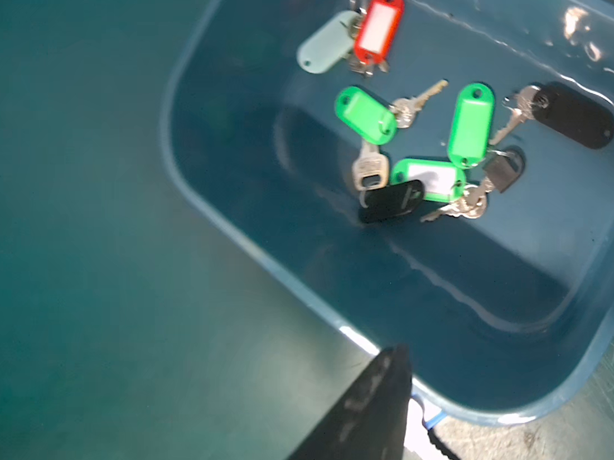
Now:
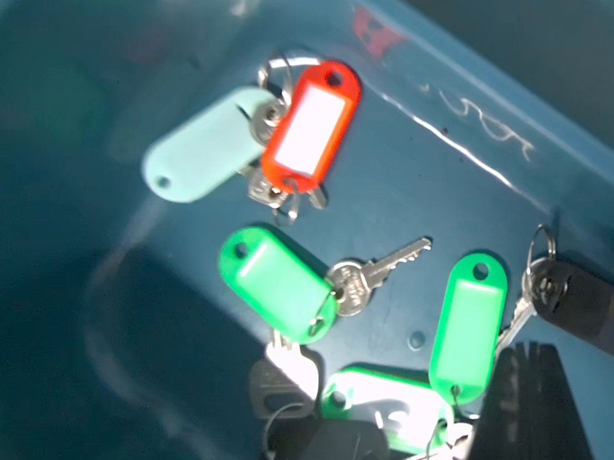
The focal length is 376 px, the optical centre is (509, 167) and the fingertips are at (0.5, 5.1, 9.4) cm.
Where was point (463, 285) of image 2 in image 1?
[466, 102]
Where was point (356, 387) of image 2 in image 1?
[409, 168]
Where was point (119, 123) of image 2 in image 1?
[283, 44]
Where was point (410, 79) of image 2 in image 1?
out of view
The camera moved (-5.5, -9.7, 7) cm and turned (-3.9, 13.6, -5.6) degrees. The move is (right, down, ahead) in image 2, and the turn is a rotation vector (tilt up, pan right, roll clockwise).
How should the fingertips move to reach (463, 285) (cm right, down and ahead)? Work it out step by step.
Match in image 1: (466, 102)
Lens distortion: small
With the camera's turn undone = (466, 102) rotated by (3.9, -13.6, 5.6) degrees = (378, 62)
Shift in y = 62 - 285 = -223 px
Pixels from centre = 62 - 167 = -105 px
Depth = (focal length × move down - pixels from centre × move ahead) / shift = (376 × (-9.7) - (-105) × 7) / (-223) = (-3647.2 - (-735)) / (-223) = -2912.2 / (-223) = 13.1 cm
Right of the camera ≈ -1.6 cm
Down from the camera ≈ 3.9 cm
Offset = (right, down, depth) - fingertips = (-1.6, 3.9, 13.1) - (0.5, 5.1, 9.4) = (-2.1, -1.2, 3.7) cm
Between the fingers? no
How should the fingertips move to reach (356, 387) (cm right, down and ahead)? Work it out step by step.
Match in image 1: (409, 168)
Lens distortion: small
With the camera's turn undone = (409, 168) rotated by (3.9, -13.6, 5.6) degrees = (306, 126)
Shift in y = 126 - 387 = -261 px
Pixels from centre = 126 - 167 = -41 px
Depth = (focal length × move down - pixels from centre × move ahead) / shift = (376 × (-9.7) - (-41) × 7) / (-261) = (-3647.2 - (-287)) / (-261) = -3360.2 / (-261) = 12.9 cm
Right of the camera ≈ -5.3 cm
Down from the camera ≈ 7.1 cm
Offset = (right, down, depth) - fingertips = (-5.3, 7.1, 12.9) - (0.5, 5.1, 9.4) = (-5.8, 2.0, 3.5) cm
Between the fingers? no
